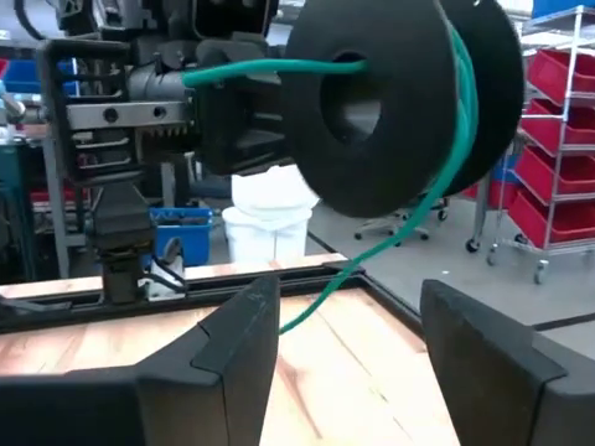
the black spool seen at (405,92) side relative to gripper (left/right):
Right
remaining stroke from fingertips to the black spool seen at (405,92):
0.010 m
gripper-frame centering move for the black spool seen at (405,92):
Right: 0.012 m, up: 0.052 m
